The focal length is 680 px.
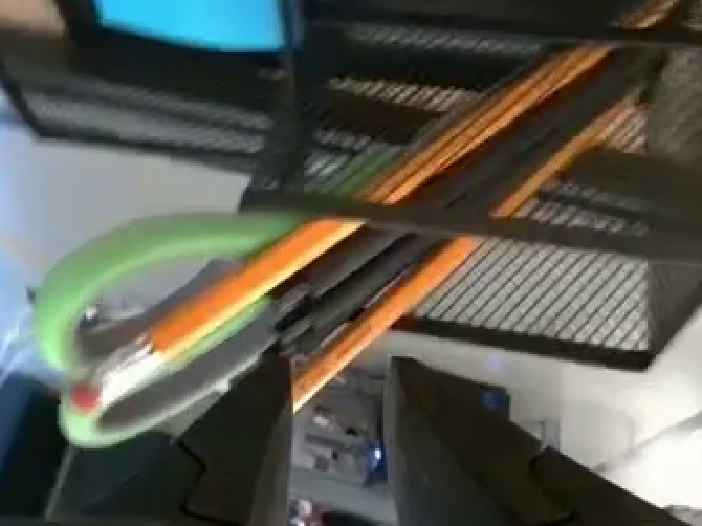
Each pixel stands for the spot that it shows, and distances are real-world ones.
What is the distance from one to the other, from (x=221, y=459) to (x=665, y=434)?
307.8 cm

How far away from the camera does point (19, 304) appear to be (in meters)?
2.988

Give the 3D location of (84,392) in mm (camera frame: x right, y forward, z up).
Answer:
(-58, 141, -28)

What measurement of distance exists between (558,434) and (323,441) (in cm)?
103.1

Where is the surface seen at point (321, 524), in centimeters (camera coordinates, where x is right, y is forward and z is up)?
(-12.2, 267.0, -103.5)

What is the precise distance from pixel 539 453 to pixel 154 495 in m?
0.041

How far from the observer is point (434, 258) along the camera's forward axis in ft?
0.618

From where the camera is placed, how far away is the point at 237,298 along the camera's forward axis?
0.148 meters

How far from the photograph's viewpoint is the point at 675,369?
2327 millimetres

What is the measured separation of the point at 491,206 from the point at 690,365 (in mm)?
2366

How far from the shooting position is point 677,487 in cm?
328.0

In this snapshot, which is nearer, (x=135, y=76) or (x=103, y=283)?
(x=103, y=283)

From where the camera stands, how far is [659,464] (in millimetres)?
3082

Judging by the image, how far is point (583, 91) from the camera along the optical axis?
0.646 ft

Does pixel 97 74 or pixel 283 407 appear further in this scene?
pixel 97 74

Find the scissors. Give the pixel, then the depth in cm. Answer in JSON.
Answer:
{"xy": [124, 323], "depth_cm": 14.4}

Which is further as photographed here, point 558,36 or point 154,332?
point 558,36

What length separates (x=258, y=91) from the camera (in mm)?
247
